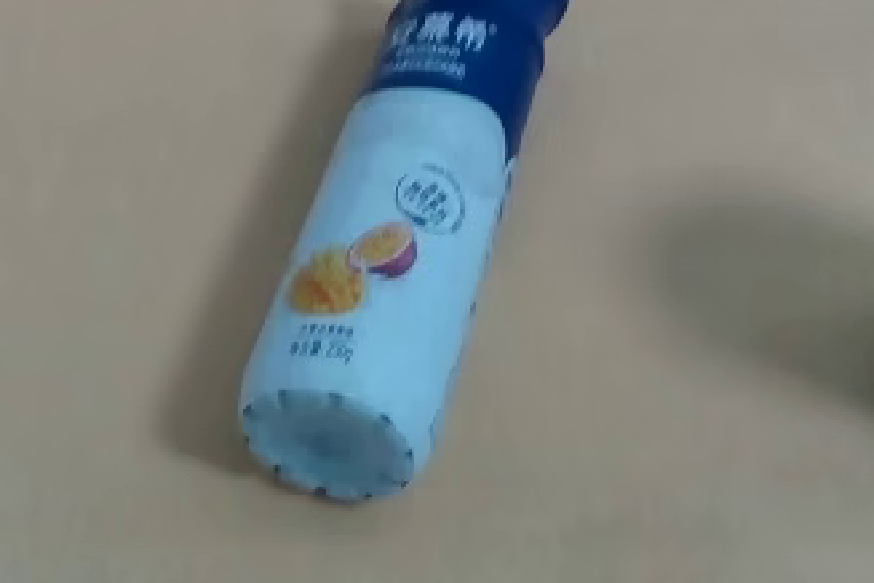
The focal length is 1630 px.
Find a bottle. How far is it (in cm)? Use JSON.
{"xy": [356, 357], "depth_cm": 38.4}
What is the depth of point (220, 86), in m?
0.495
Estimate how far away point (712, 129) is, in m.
0.491
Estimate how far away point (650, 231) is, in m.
0.469
